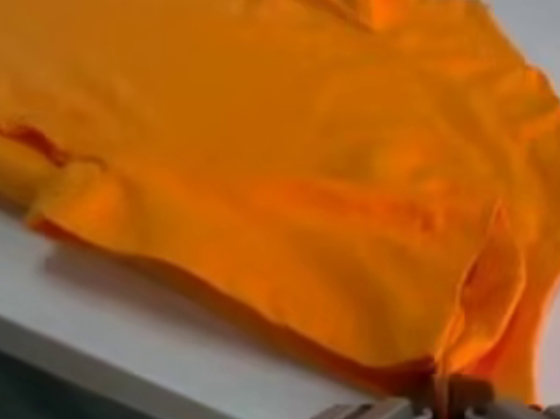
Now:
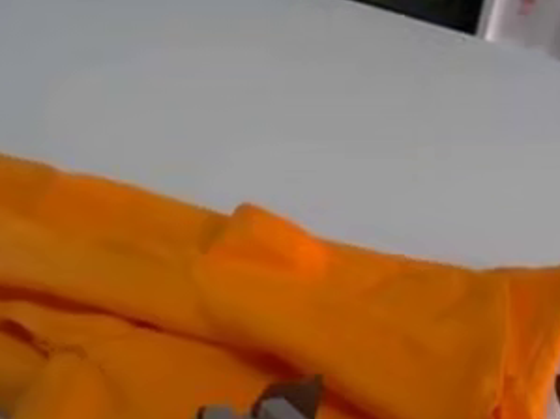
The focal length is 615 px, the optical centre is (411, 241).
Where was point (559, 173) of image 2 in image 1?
[528, 52]
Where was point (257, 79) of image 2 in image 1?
out of view
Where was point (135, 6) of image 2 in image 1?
out of view
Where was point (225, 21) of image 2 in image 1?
out of view
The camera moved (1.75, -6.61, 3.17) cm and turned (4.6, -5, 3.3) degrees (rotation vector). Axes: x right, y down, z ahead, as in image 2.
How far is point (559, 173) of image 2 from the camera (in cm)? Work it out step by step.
Same point in image 1: (528, 52)
Lens distortion: small
Without the rotation = (528, 52) rotated by (-4.6, 5, -3.3) degrees = (572, 94)
Disparity in y = 94 - 173 = -79 px
Pixels from centre = 94 - 241 = -147 px
Depth = (focal length · move down - pixels from centre · move ahead) / disparity = (615 · (-6.61) - (-147) · 3.17) / (-79) = (-4065.15 - (-465.99)) / (-79) = -3599.16 / (-79) = 45.6 cm
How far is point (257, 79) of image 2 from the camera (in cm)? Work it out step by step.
Same point in image 1: out of view, so can't triangulate
Depth by eye ≈ 48.7 cm
